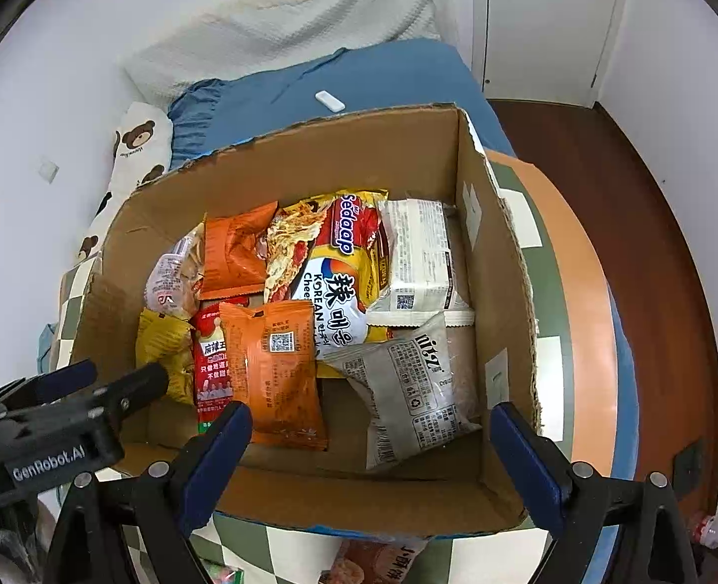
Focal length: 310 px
Question: Tell me the distance between the point at 299,386 and the point at 296,277. I need it in centimeters. Tell me briefly.
Answer: Somewhere around 8.3 centimeters.

Question: Range to the point at 614,408 (centimeters)? Tell me briefly.
Answer: The point at 614,408 sits about 15.3 centimeters away.

Question: How far is the point at 299,386 from where the picture was taken (centimeters)? Tell me briefly.
Answer: Looks like 20.8 centimeters.

Question: Which is further into the scene, the point at 285,99 or the point at 452,303? Tell me briefly.
Answer: The point at 285,99.

